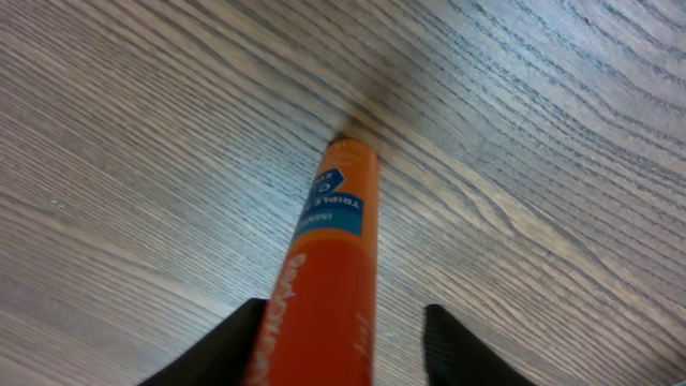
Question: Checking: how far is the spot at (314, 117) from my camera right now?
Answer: Around 15.5 cm.

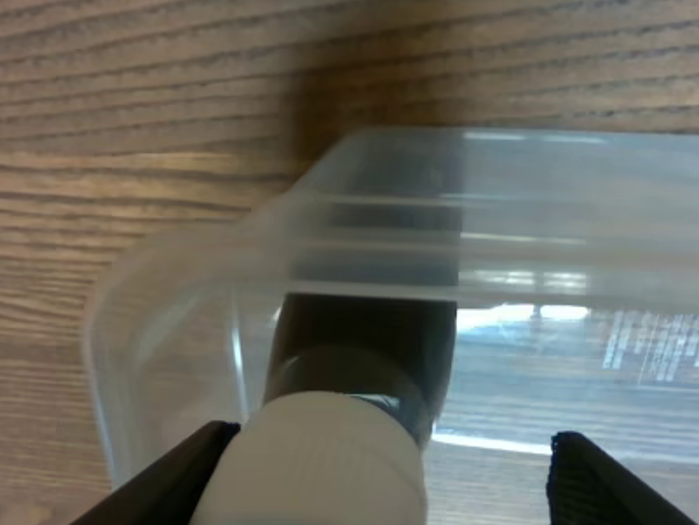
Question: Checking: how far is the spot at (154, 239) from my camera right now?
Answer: Around 18.8 cm.

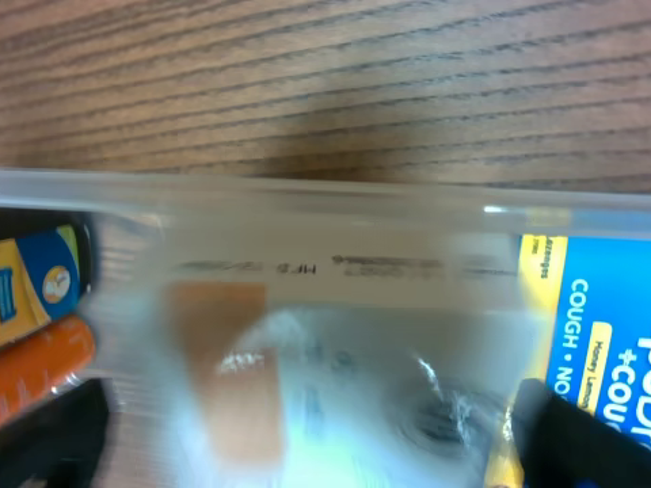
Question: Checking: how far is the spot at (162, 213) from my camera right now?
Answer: Around 18.2 cm.

